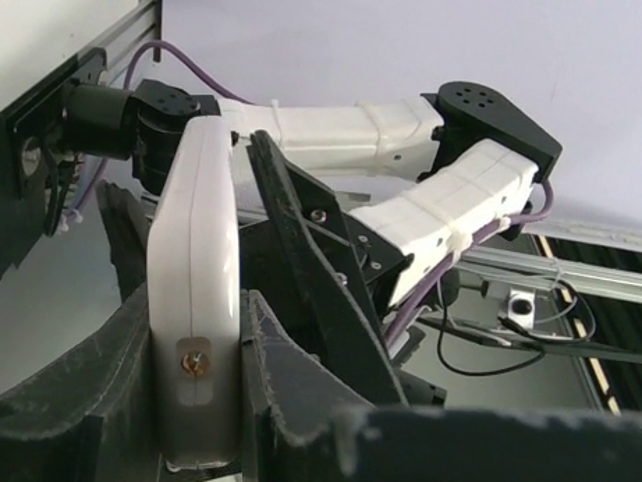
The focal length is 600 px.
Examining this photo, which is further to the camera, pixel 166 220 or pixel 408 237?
pixel 408 237

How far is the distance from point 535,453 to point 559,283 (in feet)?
3.189

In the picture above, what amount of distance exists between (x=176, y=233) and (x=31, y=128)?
0.396 meters

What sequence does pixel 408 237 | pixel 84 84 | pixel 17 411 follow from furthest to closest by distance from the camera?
pixel 84 84 → pixel 408 237 → pixel 17 411

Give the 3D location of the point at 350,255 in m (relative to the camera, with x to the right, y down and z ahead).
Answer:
(0.011, 0.006, 0.261)

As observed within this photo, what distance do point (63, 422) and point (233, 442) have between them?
2.17 inches

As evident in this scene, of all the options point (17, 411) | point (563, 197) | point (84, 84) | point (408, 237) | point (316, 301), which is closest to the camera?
point (17, 411)

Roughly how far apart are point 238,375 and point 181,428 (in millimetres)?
15

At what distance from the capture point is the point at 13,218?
44.8 centimetres

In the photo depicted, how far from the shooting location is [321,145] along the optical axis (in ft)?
1.674

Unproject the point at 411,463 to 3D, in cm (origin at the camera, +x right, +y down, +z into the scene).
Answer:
(0.5, 1.2, 3.3)

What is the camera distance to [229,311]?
108 mm

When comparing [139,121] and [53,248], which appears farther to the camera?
[53,248]

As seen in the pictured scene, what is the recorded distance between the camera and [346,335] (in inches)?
9.01

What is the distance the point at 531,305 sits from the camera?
0.907 meters

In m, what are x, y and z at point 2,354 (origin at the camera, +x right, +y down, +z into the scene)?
(-0.266, 0.096, 0.470)

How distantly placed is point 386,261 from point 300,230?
0.187 metres

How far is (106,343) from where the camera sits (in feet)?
0.319

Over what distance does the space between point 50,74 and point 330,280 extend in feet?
1.211

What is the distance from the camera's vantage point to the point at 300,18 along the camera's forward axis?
744mm

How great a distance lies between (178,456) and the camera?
112mm

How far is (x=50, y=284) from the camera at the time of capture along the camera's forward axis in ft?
1.806
